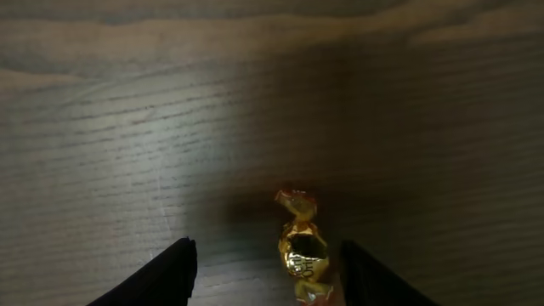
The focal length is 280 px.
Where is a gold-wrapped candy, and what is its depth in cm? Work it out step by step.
Position in the image: (303, 246)
Endpoints: (280, 251), (325, 244)
Span in the image = √((325 - 280)² + (251 - 244)²) = 46 px
Real span ≈ 1.9 cm
Depth = focal length × real span / span in the image = 280 × 1.9 / 46 = 11.6 cm
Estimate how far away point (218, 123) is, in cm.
12.1
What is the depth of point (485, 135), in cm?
13.0
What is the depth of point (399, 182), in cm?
13.0
